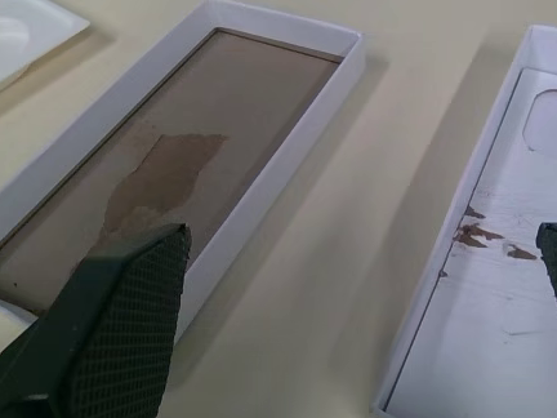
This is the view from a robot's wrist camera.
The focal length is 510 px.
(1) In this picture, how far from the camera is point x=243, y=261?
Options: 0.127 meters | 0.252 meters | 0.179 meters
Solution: 0.179 meters
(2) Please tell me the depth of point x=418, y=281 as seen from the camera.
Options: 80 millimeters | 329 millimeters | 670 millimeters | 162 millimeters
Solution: 162 millimeters
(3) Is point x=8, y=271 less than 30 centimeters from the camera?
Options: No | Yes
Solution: Yes
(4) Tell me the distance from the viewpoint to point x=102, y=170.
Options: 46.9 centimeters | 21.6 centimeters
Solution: 21.6 centimeters
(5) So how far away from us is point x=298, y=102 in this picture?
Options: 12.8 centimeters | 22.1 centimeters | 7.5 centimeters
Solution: 22.1 centimeters
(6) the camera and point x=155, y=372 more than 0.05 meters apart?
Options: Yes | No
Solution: Yes
